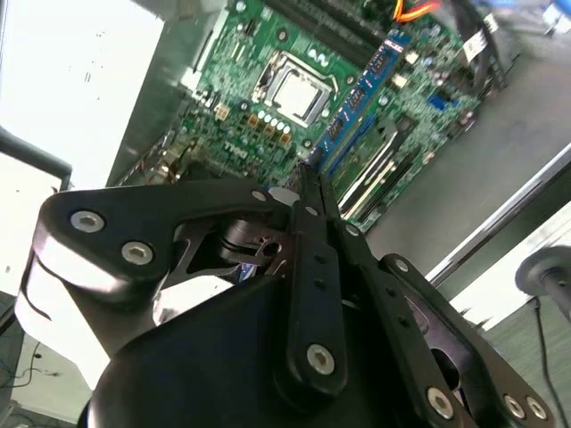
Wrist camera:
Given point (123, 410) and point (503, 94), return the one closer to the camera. point (123, 410)
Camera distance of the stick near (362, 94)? 0.166 metres
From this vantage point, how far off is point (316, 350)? 0.067 metres
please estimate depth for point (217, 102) 0.354 metres
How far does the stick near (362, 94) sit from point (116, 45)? 0.141 metres
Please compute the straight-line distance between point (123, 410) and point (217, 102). 0.337 metres
